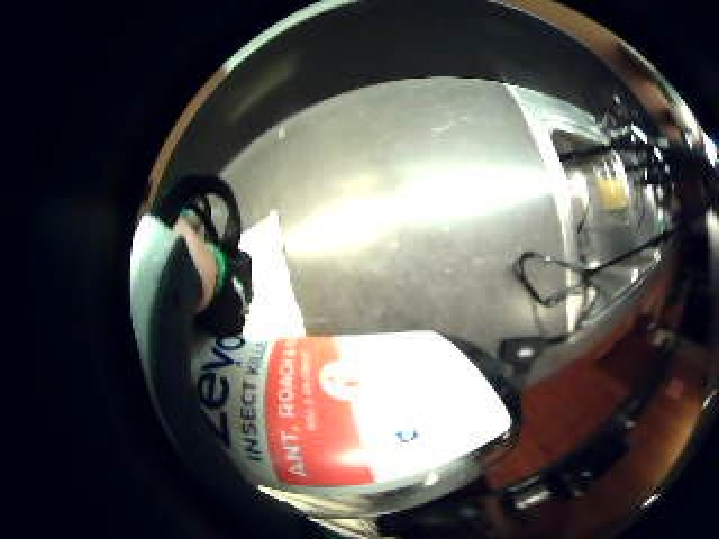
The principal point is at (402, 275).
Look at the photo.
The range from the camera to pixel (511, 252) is 219 mm.
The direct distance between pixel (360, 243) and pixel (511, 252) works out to 215 mm.
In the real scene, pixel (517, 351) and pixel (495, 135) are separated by 352 mm, point to point.
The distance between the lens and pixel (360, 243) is 228 mm.
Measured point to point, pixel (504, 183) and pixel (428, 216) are 131 mm apart.
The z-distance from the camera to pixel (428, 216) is 219 mm.
